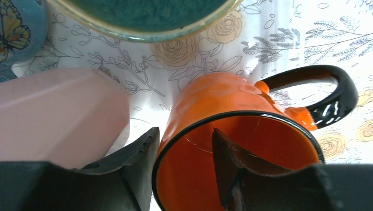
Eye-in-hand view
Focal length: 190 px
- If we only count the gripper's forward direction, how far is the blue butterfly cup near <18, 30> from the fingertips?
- 1.2 in
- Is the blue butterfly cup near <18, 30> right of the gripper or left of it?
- Left
